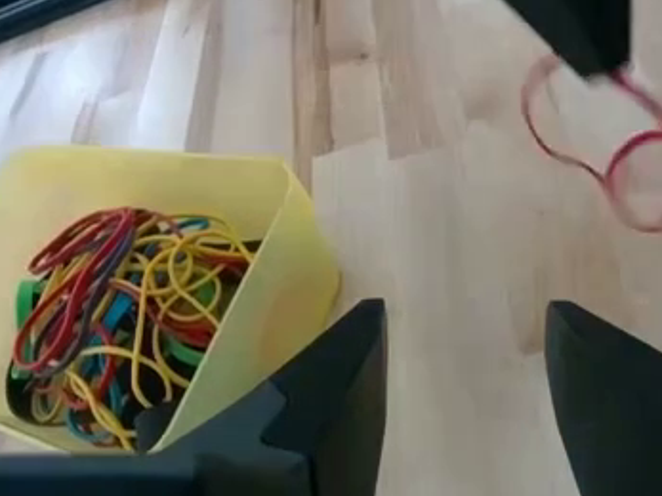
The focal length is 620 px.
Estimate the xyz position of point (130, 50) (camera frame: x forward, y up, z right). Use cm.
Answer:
(49.5, 15.4, -15.4)

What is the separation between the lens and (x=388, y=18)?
15.21 inches

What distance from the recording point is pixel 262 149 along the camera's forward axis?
14.39 inches

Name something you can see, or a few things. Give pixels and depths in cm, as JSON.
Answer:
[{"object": "bin", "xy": [245, 329], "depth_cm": 22.5}]

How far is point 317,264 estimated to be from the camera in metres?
0.26

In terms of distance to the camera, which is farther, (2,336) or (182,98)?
(182,98)

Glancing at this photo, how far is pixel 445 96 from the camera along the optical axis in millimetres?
327

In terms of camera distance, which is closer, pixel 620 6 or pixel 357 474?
pixel 357 474

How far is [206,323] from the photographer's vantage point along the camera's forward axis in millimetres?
270

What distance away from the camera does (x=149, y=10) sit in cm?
52.1

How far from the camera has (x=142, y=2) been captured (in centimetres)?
53.6

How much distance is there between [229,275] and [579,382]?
8.36 inches

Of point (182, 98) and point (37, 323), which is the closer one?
point (37, 323)

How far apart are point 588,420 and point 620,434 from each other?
0.033 ft

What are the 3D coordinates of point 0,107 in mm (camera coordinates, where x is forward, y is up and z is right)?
(525, 113, -262)

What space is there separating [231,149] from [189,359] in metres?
0.15

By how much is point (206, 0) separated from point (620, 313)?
0.40 metres

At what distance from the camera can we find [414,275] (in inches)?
10.74
